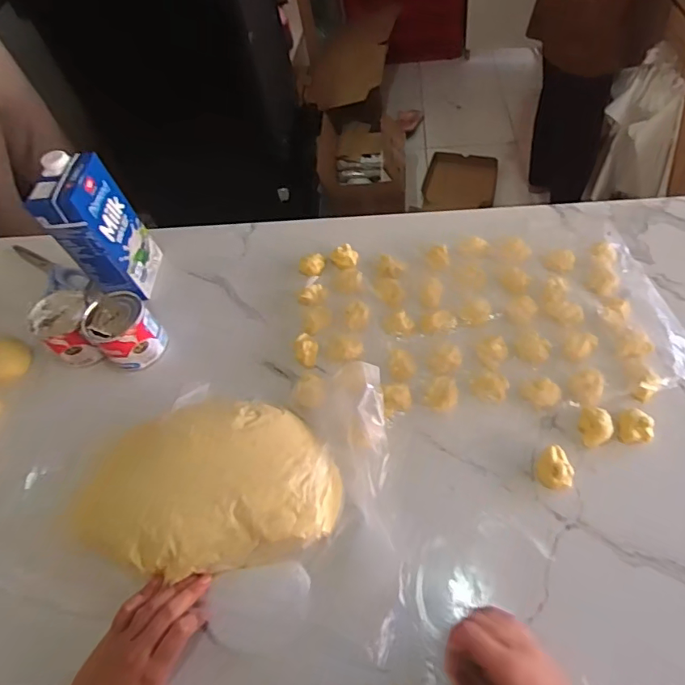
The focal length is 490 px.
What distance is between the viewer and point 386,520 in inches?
20.29

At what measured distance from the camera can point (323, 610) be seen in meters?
0.498

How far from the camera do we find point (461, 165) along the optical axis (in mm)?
1878

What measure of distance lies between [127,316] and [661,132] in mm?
1266

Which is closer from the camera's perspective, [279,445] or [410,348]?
[279,445]

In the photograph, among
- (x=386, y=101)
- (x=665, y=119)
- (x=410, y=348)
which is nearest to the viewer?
(x=410, y=348)

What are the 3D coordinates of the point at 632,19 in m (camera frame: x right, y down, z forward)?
(0.772, -0.862, 1.171)

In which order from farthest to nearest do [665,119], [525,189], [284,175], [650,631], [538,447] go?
[525,189] > [284,175] > [665,119] > [538,447] > [650,631]

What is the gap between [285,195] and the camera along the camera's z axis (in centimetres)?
159.3

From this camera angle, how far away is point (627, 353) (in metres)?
0.570

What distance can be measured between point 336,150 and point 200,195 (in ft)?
1.937

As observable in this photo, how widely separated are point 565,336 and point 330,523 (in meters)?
0.352

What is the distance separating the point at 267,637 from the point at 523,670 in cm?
23.1

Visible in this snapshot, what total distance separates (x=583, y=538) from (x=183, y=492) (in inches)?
15.64

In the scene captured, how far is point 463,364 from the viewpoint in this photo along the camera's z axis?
23.40 inches

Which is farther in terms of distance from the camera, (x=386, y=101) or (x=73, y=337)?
(x=386, y=101)

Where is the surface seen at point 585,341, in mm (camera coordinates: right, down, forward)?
(298, -2, 580)

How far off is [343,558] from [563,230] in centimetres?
52.0

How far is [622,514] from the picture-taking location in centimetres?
49.4

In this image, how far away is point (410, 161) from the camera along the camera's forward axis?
2002mm

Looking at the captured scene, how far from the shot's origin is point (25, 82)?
125.7cm

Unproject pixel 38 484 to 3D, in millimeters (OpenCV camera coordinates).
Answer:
(-384, 176, 687)

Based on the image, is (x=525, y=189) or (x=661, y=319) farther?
(x=525, y=189)
